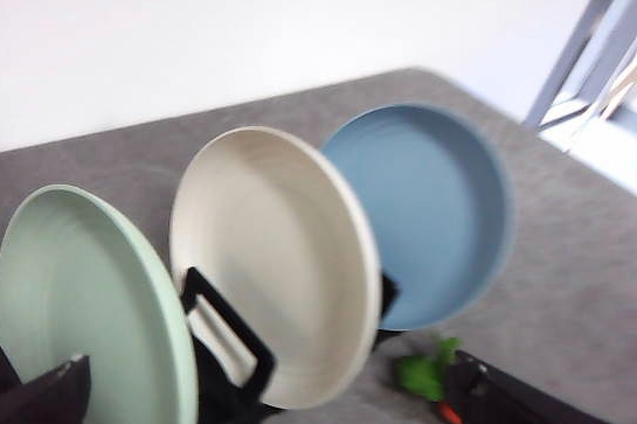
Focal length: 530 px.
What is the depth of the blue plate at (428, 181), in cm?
46.1
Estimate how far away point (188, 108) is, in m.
0.740
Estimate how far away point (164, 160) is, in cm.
66.6
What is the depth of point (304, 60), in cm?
80.7
